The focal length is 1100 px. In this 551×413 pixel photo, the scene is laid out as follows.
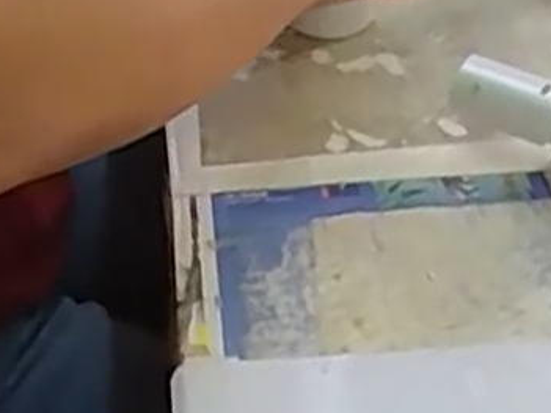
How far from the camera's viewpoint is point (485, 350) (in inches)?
19.25

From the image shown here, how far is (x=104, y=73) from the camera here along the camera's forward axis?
1.383 ft

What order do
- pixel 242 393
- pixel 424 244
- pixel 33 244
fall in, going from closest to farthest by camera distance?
pixel 242 393 → pixel 424 244 → pixel 33 244

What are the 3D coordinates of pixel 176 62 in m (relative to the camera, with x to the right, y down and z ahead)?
(-0.040, -0.058, 0.439)

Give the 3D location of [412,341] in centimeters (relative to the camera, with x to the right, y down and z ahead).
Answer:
(6.0, 5.9, 48.9)

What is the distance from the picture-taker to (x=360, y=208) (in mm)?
551

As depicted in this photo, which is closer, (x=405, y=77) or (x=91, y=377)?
(x=405, y=77)

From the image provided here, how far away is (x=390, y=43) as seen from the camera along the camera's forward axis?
0.67m

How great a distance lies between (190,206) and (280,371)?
0.11 m

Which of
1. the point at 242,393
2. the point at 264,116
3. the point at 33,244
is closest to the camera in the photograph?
the point at 242,393

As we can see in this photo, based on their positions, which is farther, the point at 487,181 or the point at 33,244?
the point at 33,244

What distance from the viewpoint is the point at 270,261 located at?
0.52m

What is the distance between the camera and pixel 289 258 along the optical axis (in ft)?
1.70

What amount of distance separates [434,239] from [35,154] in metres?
0.20

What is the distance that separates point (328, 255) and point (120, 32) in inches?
6.31

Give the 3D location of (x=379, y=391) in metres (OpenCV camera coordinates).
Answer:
(0.044, 0.078, 0.469)

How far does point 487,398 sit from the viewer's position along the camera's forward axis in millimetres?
467

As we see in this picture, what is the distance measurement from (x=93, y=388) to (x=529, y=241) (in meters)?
0.30

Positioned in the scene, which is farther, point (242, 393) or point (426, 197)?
point (426, 197)

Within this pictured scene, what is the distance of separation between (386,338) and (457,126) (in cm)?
15.6

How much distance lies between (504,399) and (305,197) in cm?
14.5

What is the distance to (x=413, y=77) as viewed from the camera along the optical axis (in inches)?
24.90

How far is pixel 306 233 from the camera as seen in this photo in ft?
1.74
